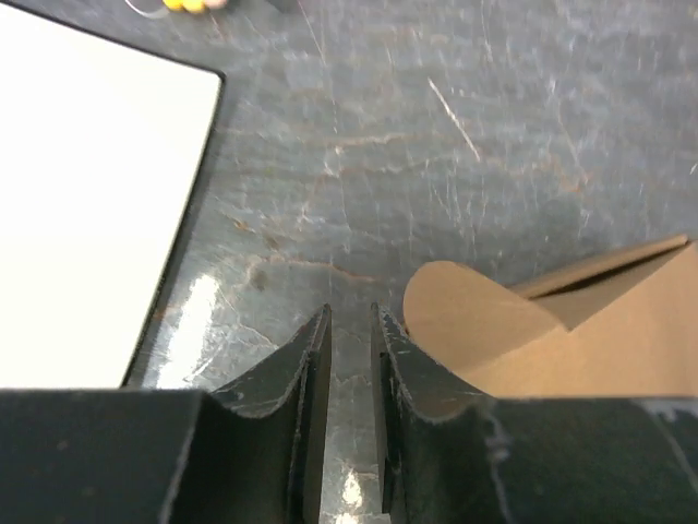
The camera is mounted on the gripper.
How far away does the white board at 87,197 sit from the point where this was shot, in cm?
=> Depth: 24 centimeters.
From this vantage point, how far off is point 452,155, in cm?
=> Roughly 30 centimeters.
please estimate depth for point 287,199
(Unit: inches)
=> I'd say 11 inches.
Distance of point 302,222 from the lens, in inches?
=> Its depth is about 11 inches.
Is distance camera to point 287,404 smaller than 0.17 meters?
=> Yes
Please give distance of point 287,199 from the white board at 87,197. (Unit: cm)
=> Looks like 11 centimeters.
